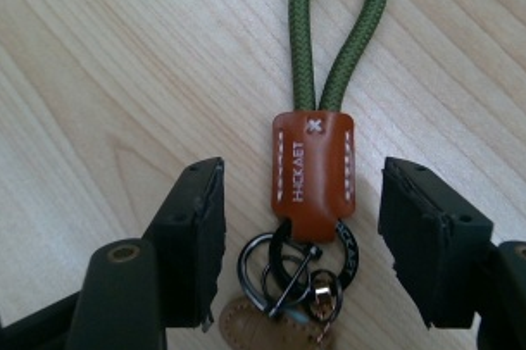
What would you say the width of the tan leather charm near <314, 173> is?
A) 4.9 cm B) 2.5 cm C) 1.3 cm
B
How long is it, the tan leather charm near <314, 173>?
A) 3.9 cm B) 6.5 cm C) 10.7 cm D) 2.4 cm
A
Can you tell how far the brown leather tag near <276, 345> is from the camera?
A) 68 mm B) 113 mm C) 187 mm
B
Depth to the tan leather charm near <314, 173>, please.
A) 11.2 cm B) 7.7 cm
A
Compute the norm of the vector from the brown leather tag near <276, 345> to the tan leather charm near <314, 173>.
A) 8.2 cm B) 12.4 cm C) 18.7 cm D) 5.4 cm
D
